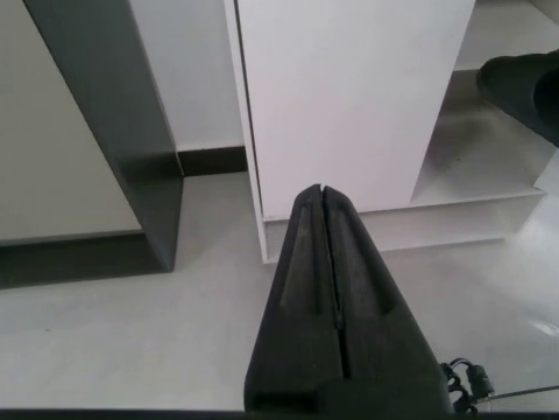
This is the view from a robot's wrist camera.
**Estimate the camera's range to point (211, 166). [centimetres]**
Point (211, 166) sits about 83.6cm away.

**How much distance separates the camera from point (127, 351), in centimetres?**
That's 62.5cm.

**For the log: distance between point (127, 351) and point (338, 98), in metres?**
Approximately 0.513m.

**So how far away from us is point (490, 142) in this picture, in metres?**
It's roughly 0.690m from the lens.

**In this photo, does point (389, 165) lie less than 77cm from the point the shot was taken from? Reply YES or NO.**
YES

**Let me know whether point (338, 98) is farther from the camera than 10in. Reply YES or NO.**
YES

